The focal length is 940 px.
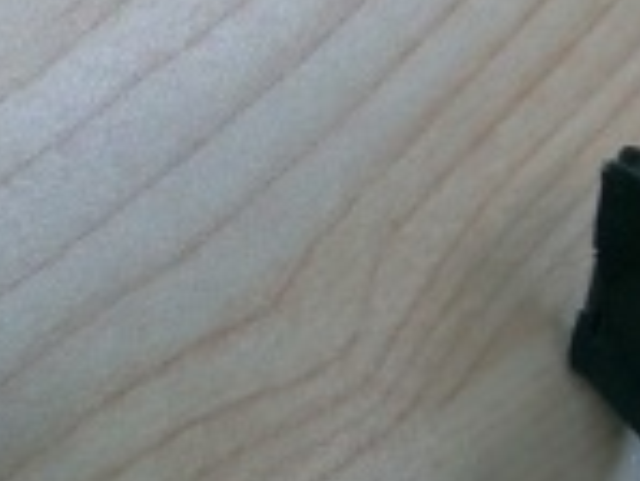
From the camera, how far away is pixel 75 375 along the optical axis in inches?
3.84

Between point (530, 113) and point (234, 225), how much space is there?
4.0 cm

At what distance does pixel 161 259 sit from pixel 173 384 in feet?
0.047

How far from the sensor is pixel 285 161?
0.367 feet

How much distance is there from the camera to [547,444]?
105 millimetres

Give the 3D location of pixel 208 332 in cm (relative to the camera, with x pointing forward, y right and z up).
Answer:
(10.2, -1.2, -1.0)

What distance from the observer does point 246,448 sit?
0.099m

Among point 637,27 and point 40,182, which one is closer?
point 40,182

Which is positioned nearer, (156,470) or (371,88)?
(156,470)

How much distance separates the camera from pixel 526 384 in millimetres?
107

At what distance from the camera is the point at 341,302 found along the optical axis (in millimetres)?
107

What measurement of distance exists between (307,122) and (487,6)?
30mm

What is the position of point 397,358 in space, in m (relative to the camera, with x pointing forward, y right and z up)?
(0.106, 0.008, -0.013)

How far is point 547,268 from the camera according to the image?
4.45 inches

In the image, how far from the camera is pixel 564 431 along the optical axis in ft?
0.349

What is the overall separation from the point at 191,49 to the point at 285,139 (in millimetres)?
17

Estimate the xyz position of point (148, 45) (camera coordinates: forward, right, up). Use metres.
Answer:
(0.114, -0.021, 0.024)

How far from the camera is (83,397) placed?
0.097 m

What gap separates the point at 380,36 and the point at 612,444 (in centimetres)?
5.4
